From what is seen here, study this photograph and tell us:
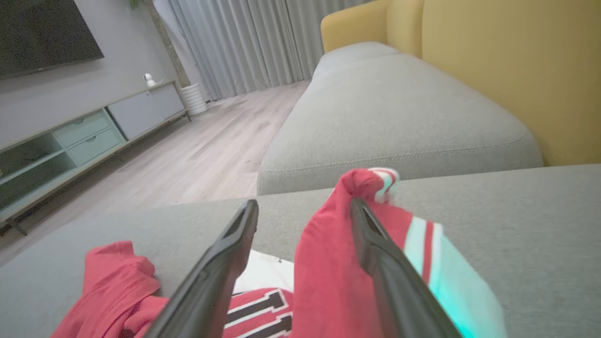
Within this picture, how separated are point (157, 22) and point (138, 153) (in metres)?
1.617

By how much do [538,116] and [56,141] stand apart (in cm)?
240.1

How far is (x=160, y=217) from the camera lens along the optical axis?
14.67 inches

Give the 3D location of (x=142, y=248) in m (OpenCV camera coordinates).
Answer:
(-0.208, 0.079, 0.299)

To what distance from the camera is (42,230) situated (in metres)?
1.339

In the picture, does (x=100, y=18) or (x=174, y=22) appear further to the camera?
(x=174, y=22)

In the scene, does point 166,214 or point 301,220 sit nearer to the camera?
point 301,220

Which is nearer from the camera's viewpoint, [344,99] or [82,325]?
[82,325]

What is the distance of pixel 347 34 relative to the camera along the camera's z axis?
223.9 centimetres

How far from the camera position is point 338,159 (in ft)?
1.503

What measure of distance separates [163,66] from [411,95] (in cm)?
331.3

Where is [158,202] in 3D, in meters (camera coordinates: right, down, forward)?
(-0.772, 0.076, 1.248)

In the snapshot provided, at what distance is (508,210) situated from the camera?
212 mm

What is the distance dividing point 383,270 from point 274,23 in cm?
364.1

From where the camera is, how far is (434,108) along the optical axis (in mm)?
489

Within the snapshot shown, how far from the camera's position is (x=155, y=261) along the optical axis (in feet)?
0.873

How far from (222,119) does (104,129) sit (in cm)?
104.1

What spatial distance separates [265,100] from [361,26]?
1.246m

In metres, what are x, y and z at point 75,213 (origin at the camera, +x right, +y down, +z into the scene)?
(-1.425, 0.160, 1.415)

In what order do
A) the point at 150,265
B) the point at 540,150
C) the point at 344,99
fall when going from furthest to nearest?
the point at 344,99 → the point at 540,150 → the point at 150,265

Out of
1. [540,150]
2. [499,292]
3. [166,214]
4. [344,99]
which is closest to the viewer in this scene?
[499,292]

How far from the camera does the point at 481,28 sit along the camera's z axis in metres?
0.590

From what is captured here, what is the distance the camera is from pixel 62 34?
176.8 centimetres
